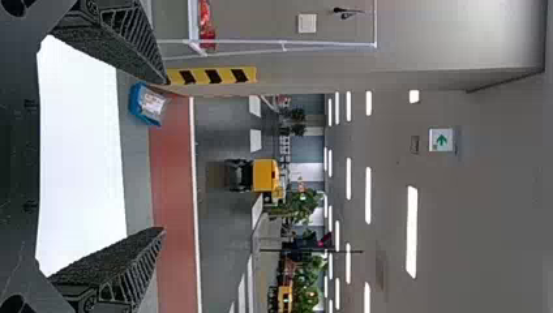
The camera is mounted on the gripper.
Work out which of point (380, 148) and point (95, 228) is closer to the camera. Use a full sentence. Between point (380, 148) and point (95, 228), the lens is nearest to point (95, 228).
Is the camera closer to point (145, 142) than to point (372, 184)? (yes/no) Yes
Find the depth of point (254, 58). Roughly is fine. Use a full sentence. The estimated depth of point (254, 58) from the camera is 1.9 m.
